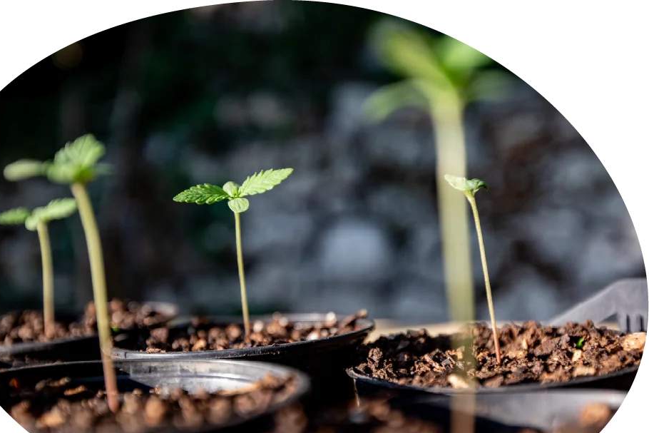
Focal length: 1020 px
Query: So how long's the small sprout at (78,177), in cm? Return JSON.
Result: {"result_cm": 8.3}
Query: how far is the small sprout at (78,177) from the black pot lip at (169,431) in real life
[cm] Return JSON.
Result: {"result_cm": 8.1}
Query: What's the camera's distance to the small sprout at (78,177), in cm? Return JSON.
Result: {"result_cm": 30.7}
